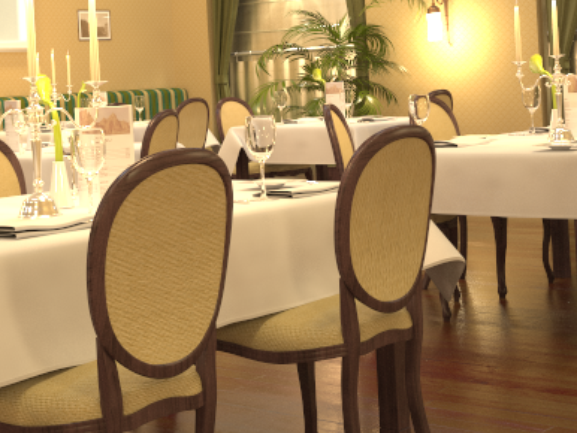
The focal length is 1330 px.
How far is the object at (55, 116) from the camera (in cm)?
370.0
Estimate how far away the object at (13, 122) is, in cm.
712.3
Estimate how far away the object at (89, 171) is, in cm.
324.1
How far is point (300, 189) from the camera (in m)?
3.73
